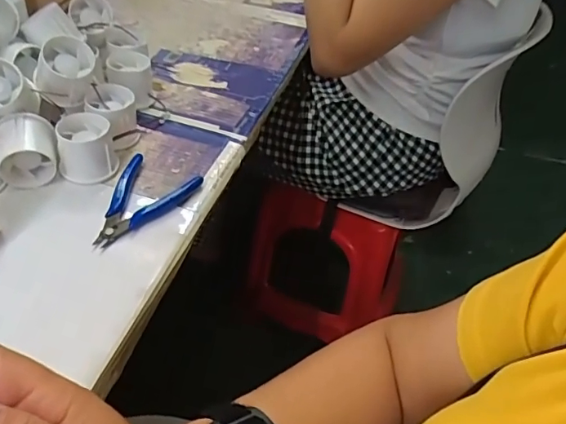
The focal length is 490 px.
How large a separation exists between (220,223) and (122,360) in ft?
2.00

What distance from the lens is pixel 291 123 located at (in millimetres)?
822

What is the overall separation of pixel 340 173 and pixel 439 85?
0.660 feet

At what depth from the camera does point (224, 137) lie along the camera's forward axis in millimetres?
559

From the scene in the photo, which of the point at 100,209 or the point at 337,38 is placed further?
the point at 337,38

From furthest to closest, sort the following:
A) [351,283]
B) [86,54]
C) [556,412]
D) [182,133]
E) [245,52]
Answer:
[351,283] → [245,52] → [182,133] → [86,54] → [556,412]

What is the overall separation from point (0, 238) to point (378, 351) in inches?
12.89

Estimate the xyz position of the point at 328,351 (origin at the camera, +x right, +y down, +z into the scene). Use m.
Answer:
(0.032, 0.098, 0.348)

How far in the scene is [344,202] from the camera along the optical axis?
89.0cm

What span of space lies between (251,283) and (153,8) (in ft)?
1.87

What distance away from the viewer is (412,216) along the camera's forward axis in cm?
86.2

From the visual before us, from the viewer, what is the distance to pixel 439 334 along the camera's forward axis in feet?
1.09

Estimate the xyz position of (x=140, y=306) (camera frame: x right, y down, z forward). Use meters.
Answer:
(-0.115, 0.077, 0.390)

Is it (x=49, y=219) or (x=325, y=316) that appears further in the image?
(x=325, y=316)

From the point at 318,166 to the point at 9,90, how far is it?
0.49 metres

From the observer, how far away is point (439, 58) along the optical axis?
0.73 m

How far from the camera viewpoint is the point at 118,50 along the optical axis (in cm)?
58.1

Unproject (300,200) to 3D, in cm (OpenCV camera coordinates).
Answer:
(3.2, -2.1, 92.8)

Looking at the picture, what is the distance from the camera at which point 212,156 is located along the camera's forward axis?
1.747 feet

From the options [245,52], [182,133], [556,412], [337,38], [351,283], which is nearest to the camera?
[556,412]

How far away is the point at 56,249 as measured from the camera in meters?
0.42

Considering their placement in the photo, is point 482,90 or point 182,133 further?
point 482,90

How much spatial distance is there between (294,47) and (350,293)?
551mm
